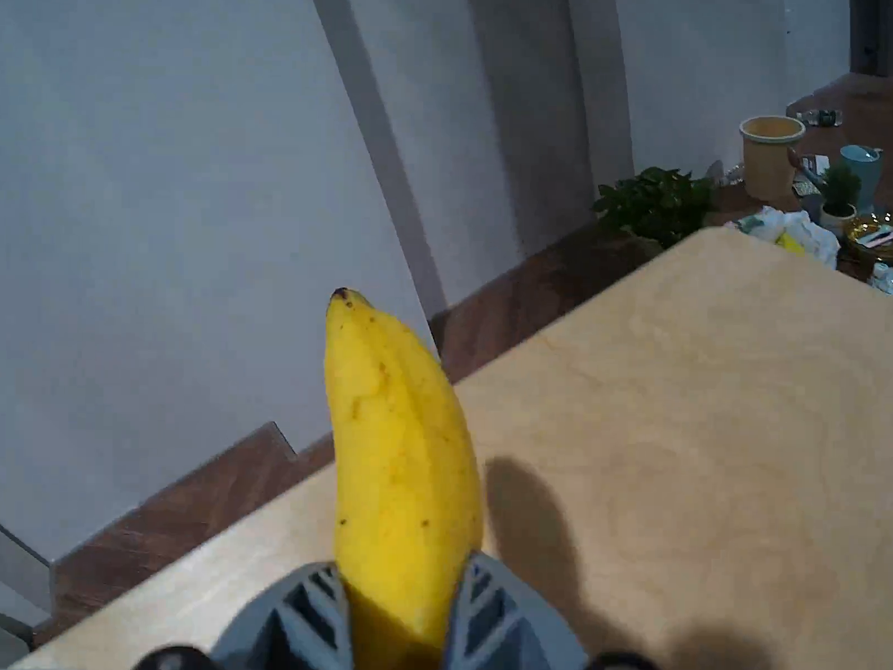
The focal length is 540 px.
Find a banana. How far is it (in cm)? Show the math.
Position in the image: (407, 475)
Edges: (337, 498), (480, 490)
Size in the image = sqrt((480 - 337)^2 + (498 - 490)^2) = 143 px
Physical size ≈ 3.2 cm
Distance = focal length * physical size / size in the image = 540 * 3.2 / 143 = 12.1 cm
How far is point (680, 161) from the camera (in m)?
1.629
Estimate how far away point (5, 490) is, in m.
1.329
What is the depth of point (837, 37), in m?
2.046
